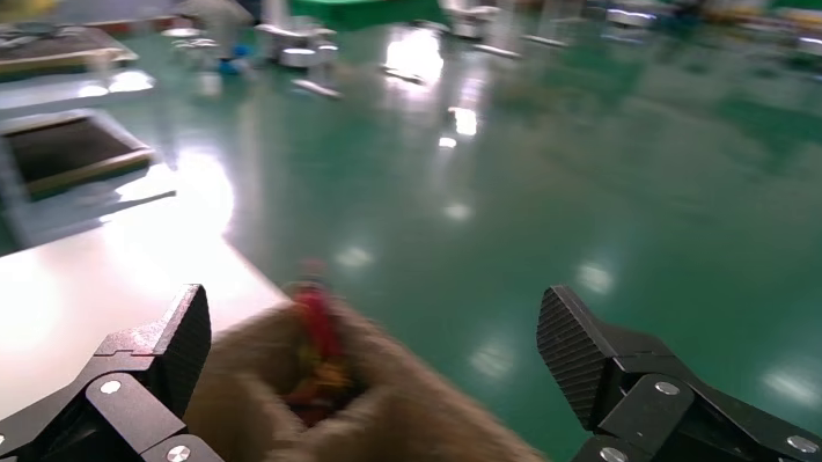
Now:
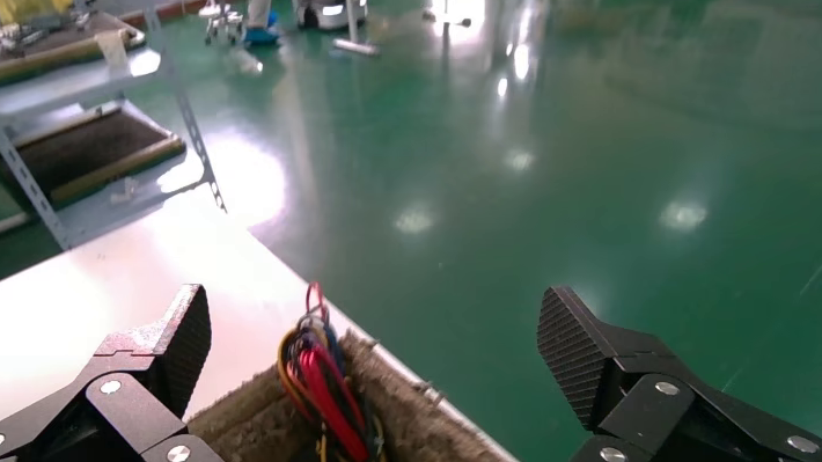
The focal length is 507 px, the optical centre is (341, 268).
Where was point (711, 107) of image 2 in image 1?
[616, 183]
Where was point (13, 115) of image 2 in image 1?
[0, 112]
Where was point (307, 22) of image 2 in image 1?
[274, 58]
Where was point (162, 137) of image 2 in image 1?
[133, 149]
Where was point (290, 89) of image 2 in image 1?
[251, 119]
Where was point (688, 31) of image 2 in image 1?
[605, 117]
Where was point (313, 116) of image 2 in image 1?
[272, 146]
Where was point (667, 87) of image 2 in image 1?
[583, 162]
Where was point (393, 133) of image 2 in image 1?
[345, 172]
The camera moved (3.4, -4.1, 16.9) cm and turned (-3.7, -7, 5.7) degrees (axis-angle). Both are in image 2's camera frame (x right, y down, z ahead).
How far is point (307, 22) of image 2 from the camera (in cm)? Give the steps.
Match in image 1: (274, 58)
Lens distortion: small
With the camera's turn undone = (274, 58) rotated by (3.7, 7, -5.7) degrees = (313, 26)
Disparity in x = 313 - 307 = 6 px, too small to triangulate
Depth ≈ 445.7 cm
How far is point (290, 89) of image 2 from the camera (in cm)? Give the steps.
Match in image 1: (251, 119)
Lens distortion: small
With the camera's turn undone = (251, 119) rotated by (3.7, 7, -5.7) degrees = (297, 92)
Disparity in x = 297 - 290 = 7 px, too small to triangulate
Depth ≈ 338.1 cm
